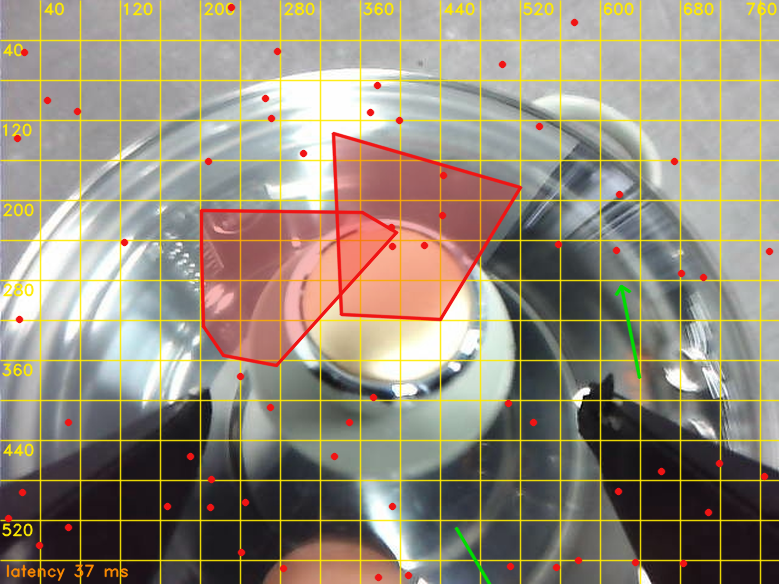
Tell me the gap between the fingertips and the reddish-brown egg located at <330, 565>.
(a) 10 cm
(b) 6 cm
a
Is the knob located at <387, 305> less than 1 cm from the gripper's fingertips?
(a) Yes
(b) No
b
